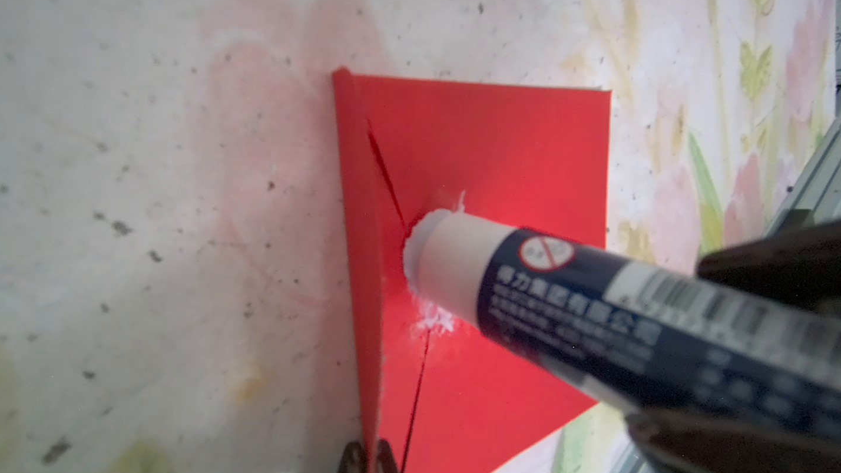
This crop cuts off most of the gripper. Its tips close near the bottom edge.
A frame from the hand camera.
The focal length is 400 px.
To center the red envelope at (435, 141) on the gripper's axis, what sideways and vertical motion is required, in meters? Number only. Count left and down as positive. [-0.018, -0.063]
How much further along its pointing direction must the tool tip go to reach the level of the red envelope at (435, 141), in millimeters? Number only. 39
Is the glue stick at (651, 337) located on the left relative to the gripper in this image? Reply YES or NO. NO
